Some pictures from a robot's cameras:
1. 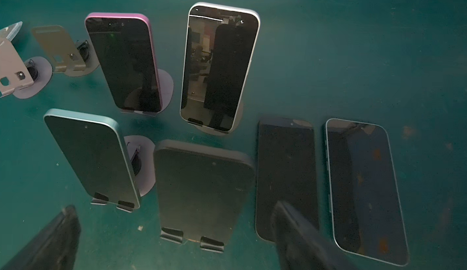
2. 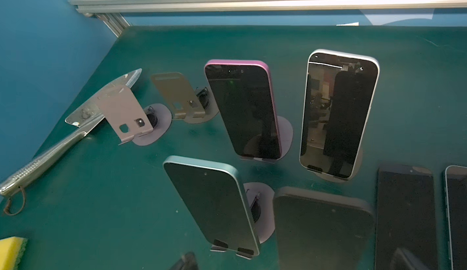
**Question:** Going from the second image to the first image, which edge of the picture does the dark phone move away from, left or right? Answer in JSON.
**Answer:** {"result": "right"}

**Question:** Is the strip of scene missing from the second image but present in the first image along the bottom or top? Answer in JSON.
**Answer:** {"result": "bottom"}

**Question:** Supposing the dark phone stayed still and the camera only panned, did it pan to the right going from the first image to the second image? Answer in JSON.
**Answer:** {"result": "no"}

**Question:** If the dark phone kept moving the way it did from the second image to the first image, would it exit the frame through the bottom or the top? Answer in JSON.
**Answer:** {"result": "the top"}

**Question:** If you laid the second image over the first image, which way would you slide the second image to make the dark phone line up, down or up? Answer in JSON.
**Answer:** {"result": "up"}

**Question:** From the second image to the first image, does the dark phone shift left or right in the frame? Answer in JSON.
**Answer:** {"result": "left"}

